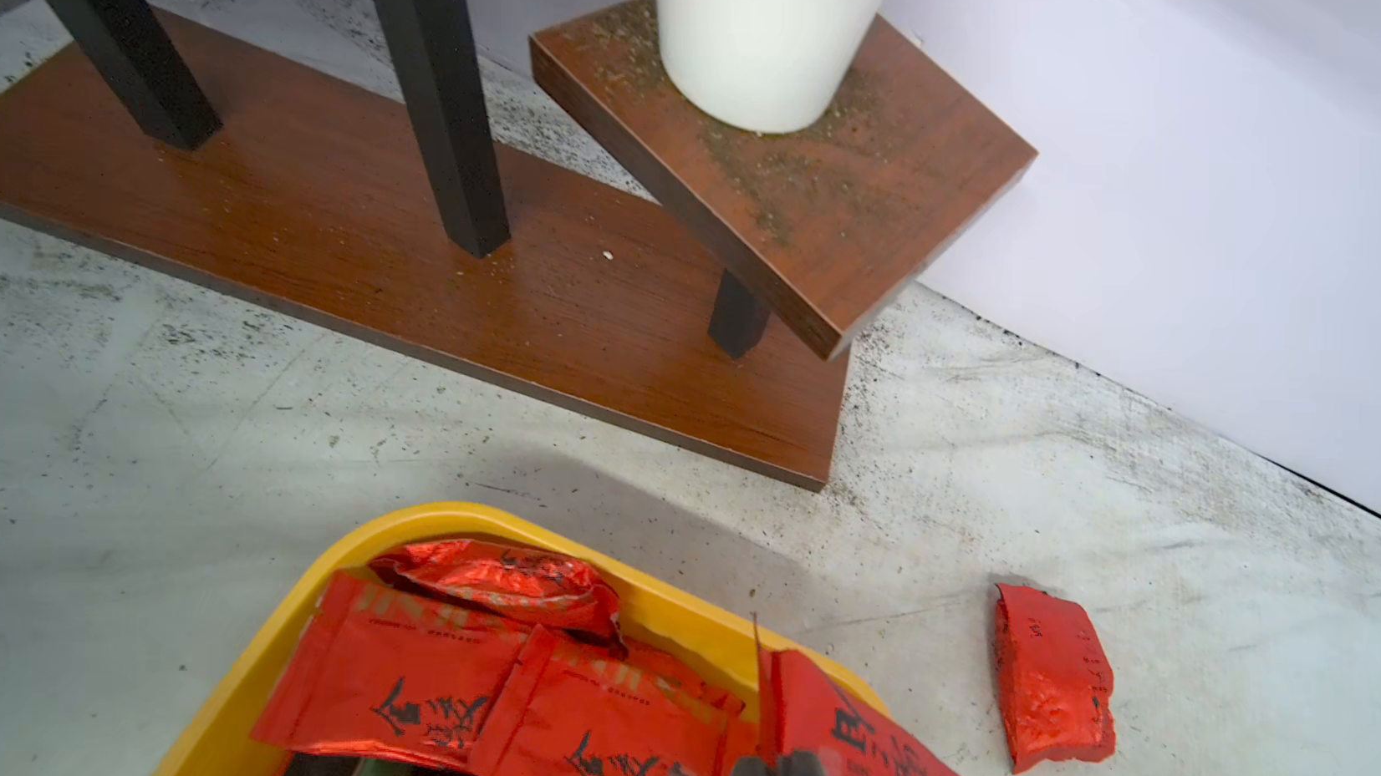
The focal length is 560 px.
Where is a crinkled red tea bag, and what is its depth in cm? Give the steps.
Location: (532, 586)
Endpoints: (393, 552), (619, 606)
Size in the image = sqrt((619 - 393)^2 + (606 - 552)^2) = 232 px
Actual size ≈ 9.1 cm
Distance from the camera = focal length * actual size / size in the image = 560 * 9.1 / 232 = 22.0 cm
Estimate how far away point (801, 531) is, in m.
0.330
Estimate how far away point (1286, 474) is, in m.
0.463
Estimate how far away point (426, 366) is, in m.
0.309
